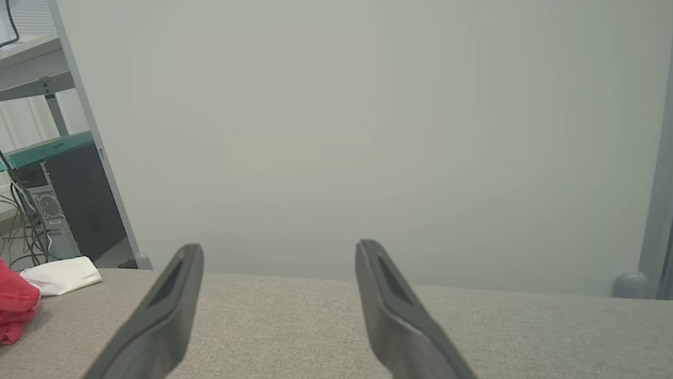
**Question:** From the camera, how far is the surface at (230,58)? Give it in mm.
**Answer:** 626

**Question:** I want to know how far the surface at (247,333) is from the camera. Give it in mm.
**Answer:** 312

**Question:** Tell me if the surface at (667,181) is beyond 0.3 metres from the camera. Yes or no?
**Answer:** Yes.

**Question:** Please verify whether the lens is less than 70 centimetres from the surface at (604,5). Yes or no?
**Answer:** Yes.

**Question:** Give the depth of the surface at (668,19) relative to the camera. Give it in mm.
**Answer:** 485

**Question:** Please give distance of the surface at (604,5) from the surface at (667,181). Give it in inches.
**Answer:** 9.0

